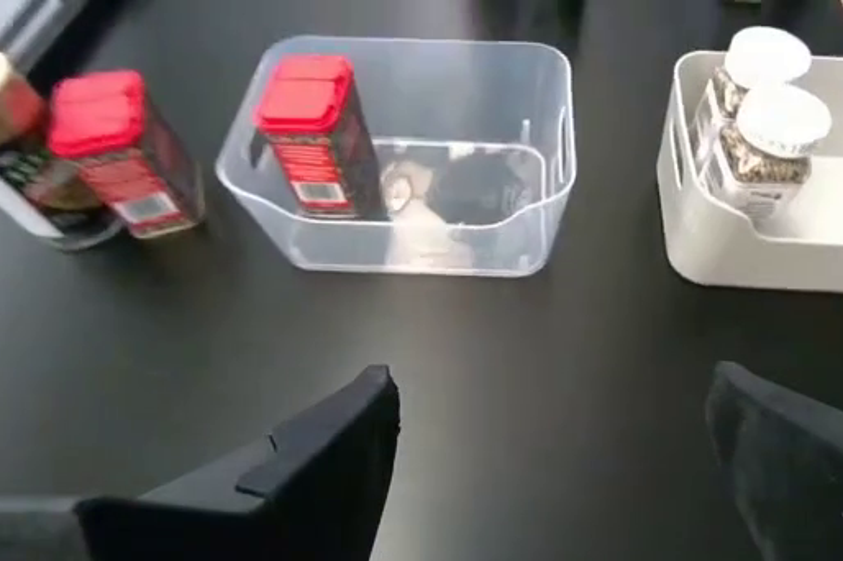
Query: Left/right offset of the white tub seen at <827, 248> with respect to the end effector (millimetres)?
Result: 174 millimetres right
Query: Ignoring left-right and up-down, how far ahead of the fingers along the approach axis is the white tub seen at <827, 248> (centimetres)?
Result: 19.8 centimetres
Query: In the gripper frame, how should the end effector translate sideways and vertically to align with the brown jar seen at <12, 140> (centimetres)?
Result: 29.7 centimetres left and 4.1 centimetres up
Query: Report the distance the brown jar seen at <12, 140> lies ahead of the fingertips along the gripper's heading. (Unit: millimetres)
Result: 223 millimetres
